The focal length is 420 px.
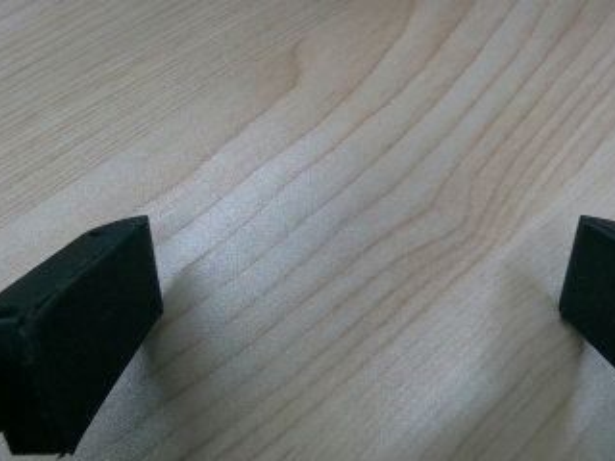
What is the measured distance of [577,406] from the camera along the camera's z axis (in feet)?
0.288

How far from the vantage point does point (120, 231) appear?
0.257ft

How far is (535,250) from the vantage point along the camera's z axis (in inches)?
4.02

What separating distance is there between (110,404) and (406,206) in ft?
0.273

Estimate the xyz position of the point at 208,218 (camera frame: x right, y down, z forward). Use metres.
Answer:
(-0.025, -0.003, 0.109)

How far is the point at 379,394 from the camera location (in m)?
0.091

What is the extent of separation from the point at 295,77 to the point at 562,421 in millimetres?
113

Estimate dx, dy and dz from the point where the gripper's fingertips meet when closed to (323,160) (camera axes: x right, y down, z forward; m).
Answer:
(-0.010, -0.021, 0.004)

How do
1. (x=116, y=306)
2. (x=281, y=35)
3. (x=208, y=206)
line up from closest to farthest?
(x=116, y=306)
(x=208, y=206)
(x=281, y=35)

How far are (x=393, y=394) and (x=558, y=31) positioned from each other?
125 millimetres

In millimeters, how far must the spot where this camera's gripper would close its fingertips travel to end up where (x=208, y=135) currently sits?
52

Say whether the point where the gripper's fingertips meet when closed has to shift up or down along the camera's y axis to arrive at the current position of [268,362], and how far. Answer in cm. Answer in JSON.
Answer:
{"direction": "down", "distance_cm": 2.8}

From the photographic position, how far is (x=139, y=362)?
0.095 meters

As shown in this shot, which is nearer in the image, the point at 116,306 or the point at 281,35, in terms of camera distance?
the point at 116,306

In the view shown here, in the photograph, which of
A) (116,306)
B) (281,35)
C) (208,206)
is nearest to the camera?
(116,306)

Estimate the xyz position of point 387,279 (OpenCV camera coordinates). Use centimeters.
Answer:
(1.9, 1.2, 10.1)

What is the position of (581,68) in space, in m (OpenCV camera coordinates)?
(0.085, -0.050, 0.124)

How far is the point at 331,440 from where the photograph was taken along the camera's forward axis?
0.087m

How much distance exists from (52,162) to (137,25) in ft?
0.178

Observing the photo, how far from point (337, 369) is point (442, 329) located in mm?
26

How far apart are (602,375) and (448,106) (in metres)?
0.079

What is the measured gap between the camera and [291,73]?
12.7cm

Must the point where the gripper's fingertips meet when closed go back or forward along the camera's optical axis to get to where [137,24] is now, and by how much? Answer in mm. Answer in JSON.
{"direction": "forward", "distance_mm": 27}

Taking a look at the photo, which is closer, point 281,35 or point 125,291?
point 125,291

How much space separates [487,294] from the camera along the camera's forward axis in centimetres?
9.8

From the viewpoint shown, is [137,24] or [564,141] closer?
[564,141]

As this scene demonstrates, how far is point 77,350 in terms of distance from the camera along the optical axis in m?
0.064
